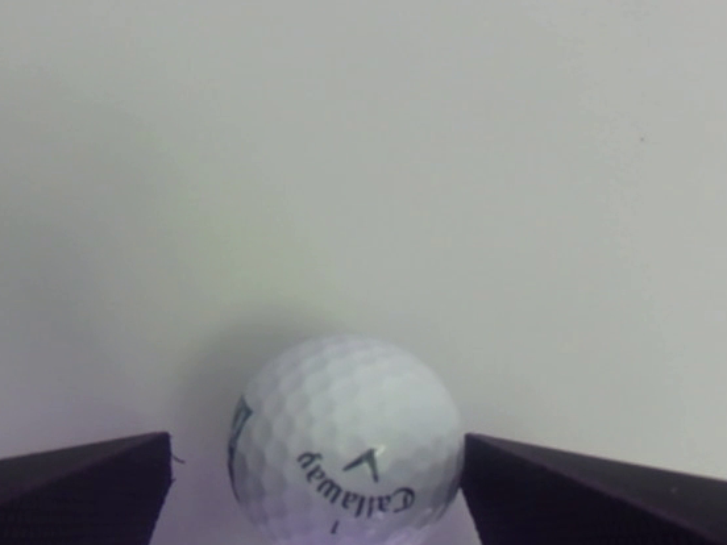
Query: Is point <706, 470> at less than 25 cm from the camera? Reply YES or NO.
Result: YES
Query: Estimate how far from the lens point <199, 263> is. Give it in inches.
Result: 5.8 in or so.
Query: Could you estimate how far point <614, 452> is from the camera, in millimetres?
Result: Close to 131 mm.
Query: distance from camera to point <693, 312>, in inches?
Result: It's 5.8 in away.
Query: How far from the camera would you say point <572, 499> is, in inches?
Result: 3.0 in from the camera.
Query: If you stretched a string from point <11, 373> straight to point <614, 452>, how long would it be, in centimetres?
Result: About 14.9 cm apart.
